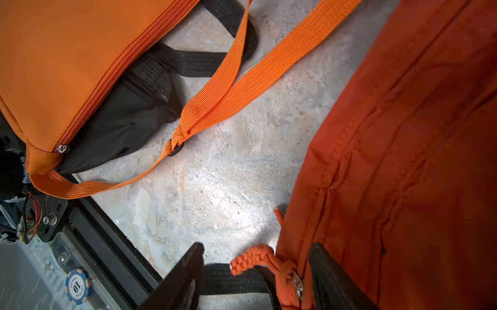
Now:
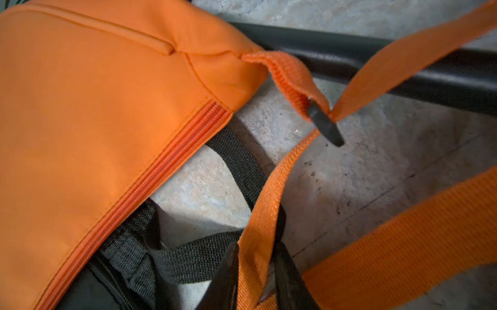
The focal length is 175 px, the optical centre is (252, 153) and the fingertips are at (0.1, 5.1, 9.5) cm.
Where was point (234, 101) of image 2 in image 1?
out of view
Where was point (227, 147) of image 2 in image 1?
[218, 6]
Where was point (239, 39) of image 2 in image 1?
out of view
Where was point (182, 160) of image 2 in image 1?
[186, 10]
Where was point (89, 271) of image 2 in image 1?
[123, 85]
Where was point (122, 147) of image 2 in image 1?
out of view
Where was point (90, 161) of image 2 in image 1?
out of view
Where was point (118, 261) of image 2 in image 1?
[144, 75]
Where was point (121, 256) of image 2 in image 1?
[146, 72]
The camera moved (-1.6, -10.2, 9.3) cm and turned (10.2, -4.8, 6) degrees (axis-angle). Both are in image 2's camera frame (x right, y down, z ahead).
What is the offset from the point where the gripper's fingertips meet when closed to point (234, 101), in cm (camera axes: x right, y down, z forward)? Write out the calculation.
In image 1: out of view, so can't triangulate
Depth ≈ 8.9 cm
Right of the camera = (x − centre x) × depth ÷ focal length = (234 − 252) × 8.9 ÷ 175 = -0.9 cm
Down from the camera = (y − centre y) × depth ÷ focal length = (101 − 153) × 8.9 ÷ 175 = -2.6 cm
From the fingertips = (right, down, depth) − fingertips = (-0.9, -2.6, 8.9) − (0.1, 5.1, 9.5) = (-1.0, -7.7, -0.6) cm
If I closed now, would that point be between the fingertips? no
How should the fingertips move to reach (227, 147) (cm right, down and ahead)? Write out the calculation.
In image 1: (218, 6)
Lens distortion: small, but non-square pixels can throw off triangulation
Depth ≈ 10.7 cm
Right of the camera = (x − centre x) × depth ÷ focal length = (227 − 252) × 10.7 ÷ 175 = -1.5 cm
Down from the camera = (y − centre y) × depth ÷ focal length = (147 − 153) × 10.7 ÷ 175 = -0.4 cm
From the fingertips = (right, down, depth) − fingertips = (-1.5, -0.4, 10.7) − (0.1, 5.1, 9.5) = (-1.6, -5.5, 1.2) cm
If I closed now, would that point be between the fingertips? no
